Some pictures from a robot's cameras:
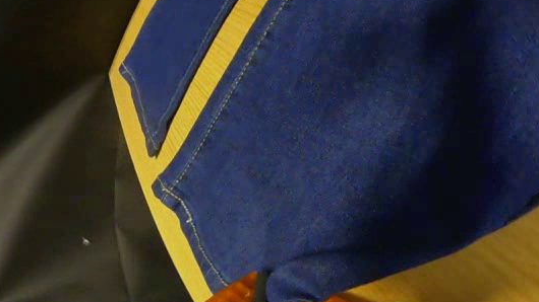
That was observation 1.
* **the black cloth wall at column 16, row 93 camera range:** 37.3cm
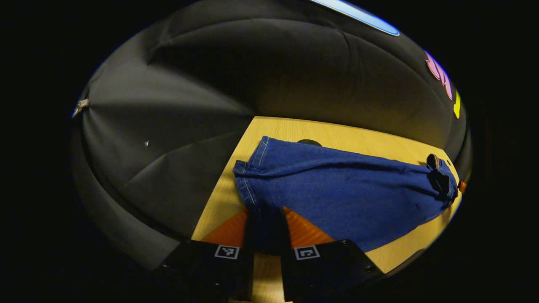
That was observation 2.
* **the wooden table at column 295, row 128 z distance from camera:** 33.5cm
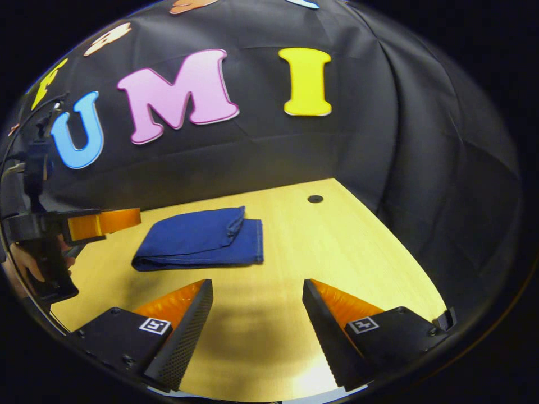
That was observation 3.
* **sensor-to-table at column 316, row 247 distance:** 41.3cm
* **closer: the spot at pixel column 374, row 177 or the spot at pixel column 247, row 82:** The spot at pixel column 247, row 82
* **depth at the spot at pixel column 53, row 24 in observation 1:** 35.6cm
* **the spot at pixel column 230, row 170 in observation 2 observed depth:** 21.7cm
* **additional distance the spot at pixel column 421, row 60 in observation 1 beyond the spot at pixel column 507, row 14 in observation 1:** 2.6cm
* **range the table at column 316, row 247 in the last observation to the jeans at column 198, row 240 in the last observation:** 30.3cm
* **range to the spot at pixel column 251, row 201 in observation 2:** 16.1cm
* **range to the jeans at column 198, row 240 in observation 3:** 44.3cm
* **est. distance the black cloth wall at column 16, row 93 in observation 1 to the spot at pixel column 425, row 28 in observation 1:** 51.7cm
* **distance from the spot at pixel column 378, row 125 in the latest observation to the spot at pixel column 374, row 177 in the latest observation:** 25.7cm
